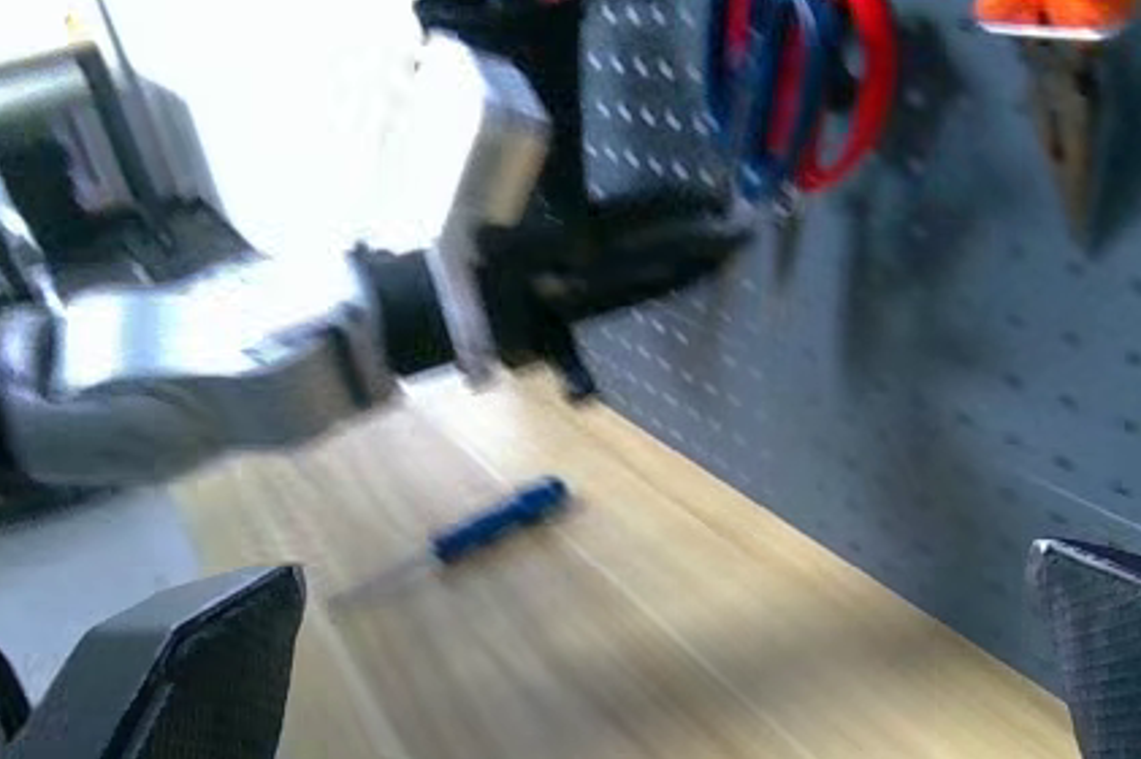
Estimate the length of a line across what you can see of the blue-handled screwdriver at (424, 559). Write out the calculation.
Physical size ≈ 15.1 cm
Endpoints: (335, 604), (565, 488)
Apparent size = √((565 - 335)² + (604 - 488)²) = 258 px
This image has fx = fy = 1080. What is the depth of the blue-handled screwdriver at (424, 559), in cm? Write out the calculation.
Depth = focal length × physical size / apparent size = 1080 × 15.1 / 258 = 63.2 cm
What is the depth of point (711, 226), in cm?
41.2
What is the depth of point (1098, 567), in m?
0.091
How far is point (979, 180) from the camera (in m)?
0.353
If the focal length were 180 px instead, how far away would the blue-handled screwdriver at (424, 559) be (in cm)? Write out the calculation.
Depth = focal length × physical size / apparent size = 180 × 15.1 / 258 = 10.5 cm
